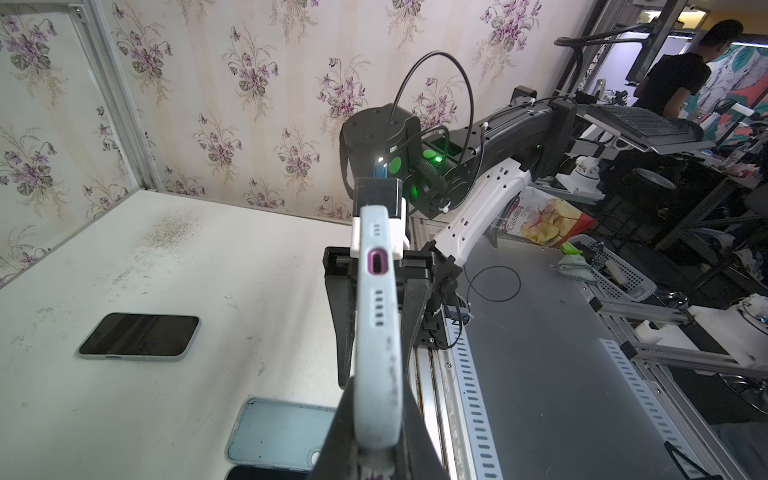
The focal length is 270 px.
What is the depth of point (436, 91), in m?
0.653
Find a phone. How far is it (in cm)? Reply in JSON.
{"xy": [129, 335], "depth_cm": 43.4}
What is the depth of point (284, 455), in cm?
36.6
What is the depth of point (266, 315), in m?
0.514
